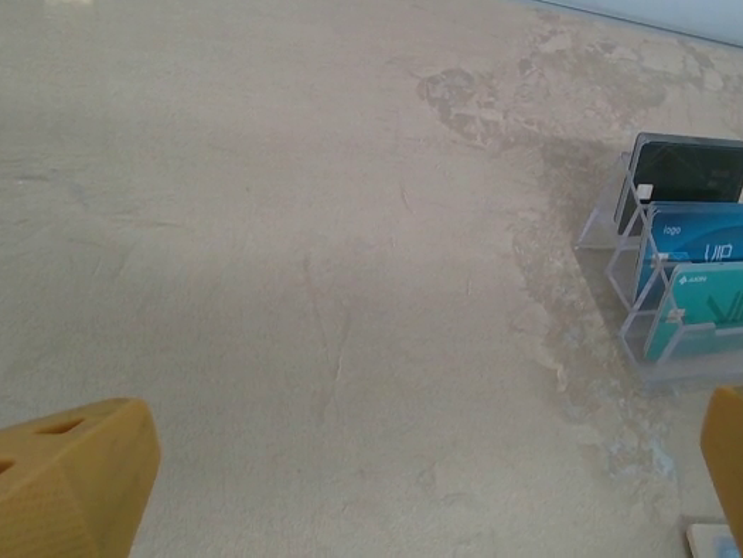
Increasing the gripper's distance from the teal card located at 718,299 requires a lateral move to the left.
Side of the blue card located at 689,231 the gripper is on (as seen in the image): left
